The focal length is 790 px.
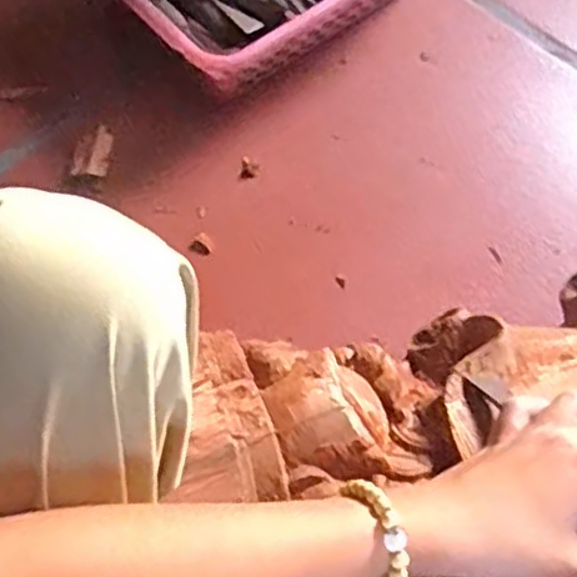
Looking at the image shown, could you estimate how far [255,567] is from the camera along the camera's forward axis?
10.77 inches

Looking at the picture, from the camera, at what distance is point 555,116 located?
0.75 m

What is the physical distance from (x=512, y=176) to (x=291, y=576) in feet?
1.72

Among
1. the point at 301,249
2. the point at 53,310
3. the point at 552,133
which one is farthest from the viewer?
the point at 552,133

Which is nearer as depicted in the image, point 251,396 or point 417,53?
point 251,396

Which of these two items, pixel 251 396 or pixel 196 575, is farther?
pixel 251 396

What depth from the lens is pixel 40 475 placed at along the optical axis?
0.873 feet

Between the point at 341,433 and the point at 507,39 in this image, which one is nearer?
the point at 341,433

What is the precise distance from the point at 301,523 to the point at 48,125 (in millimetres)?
548

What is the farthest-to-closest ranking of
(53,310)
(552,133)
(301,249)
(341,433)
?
(552,133), (301,249), (341,433), (53,310)

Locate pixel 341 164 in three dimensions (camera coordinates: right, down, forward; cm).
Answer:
(4.7, -11.2, 71.3)

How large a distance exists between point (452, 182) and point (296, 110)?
0.16 m

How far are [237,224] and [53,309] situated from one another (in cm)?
42.3

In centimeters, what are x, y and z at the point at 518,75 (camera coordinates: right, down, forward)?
(22.2, -20.5, 76.9)

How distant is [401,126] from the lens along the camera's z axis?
732 millimetres

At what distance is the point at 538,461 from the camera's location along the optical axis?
322 millimetres

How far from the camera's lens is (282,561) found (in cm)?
27.7

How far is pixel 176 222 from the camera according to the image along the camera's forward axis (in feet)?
2.22

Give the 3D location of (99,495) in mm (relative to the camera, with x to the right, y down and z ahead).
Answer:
(-67, 73, 278)

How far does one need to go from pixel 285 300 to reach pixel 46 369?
395 mm

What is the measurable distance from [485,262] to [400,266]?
2.93 inches

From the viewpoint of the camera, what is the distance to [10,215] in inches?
11.16

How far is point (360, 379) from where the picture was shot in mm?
424
